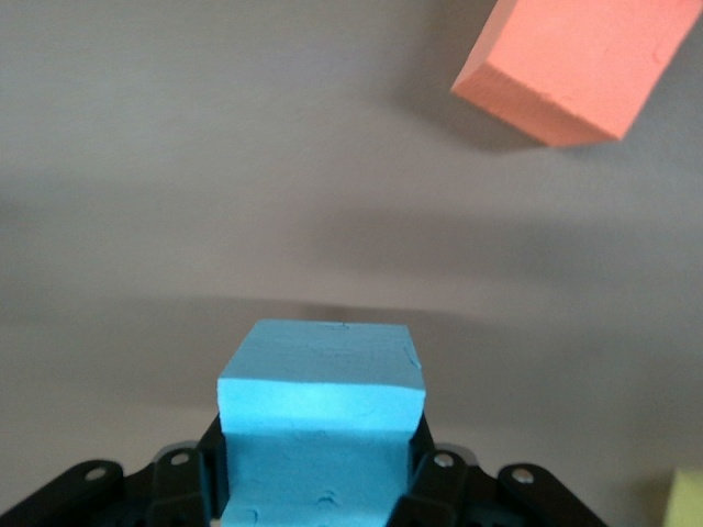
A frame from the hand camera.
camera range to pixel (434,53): 0.21 m
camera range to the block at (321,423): 0.12 m
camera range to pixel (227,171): 0.22 m
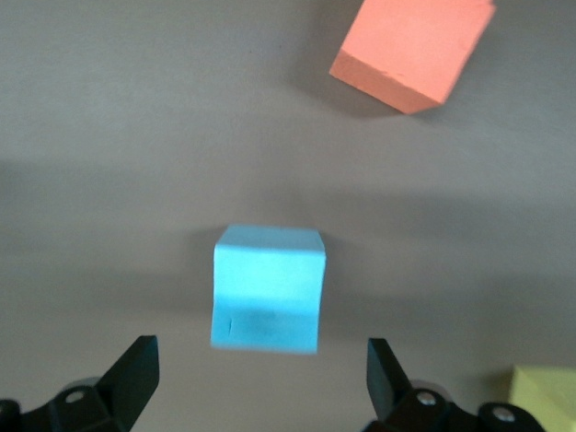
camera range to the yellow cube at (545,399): 0.25 m
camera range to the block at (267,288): 0.20 m
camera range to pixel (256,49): 0.23 m
